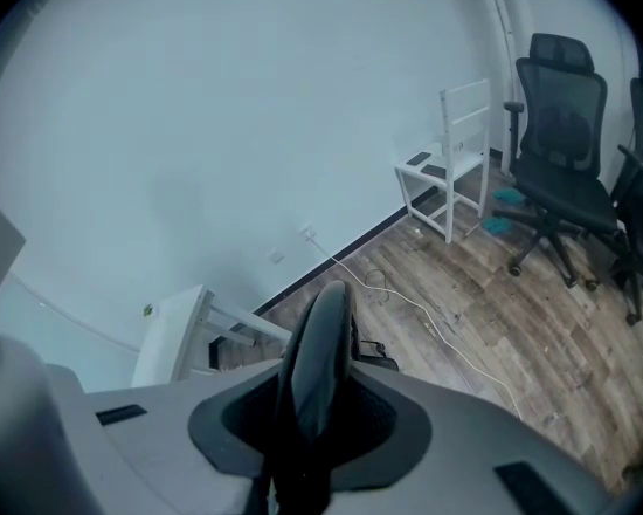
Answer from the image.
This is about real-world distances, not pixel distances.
How distant is the spot at (370, 111) from the spot at (456, 376)? Answer: About 53.6 in
How distant is the spot at (322, 375) from the spot at (368, 233)? Answer: About 49.4 in
How distant is the spot at (301, 299) from the spot at (299, 227)? Answer: About 21.3 in
